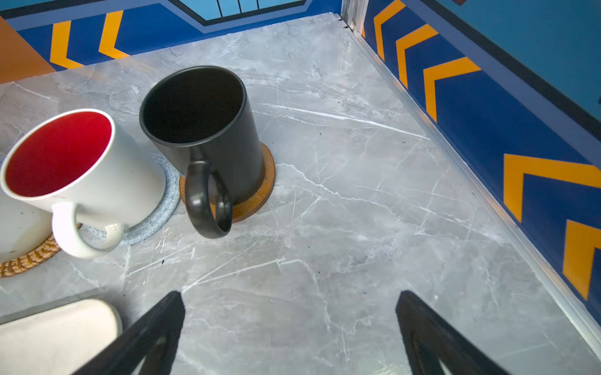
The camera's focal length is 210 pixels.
Q: Compute the x-y correction (tool frame, no approach) needed to point the gripper at the black mug at (197, 120). Give it in mm. Roughly is fine. Return JSON. Positive means right and down.
A: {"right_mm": -94, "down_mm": -43}
Q: Figure out whether the red-lined mug at (78, 168) lies left or right of the hand. Return JSON.
A: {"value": "left"}
Q: Is the separation between the grey-blue woven coaster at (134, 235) and the tool tip below 100 mm? Return JSON.
A: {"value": false}
Q: How far would the fingers have to move in a straight line to touch the cork disc at (245, 208)? Give it in mm. Roughly is fine. Return JSON.
A: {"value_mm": 141}
Q: remaining TCP advance to the black mug at (197, 120)? Give it in mm. Roughly is fine. Return JSON.
A: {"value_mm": 155}
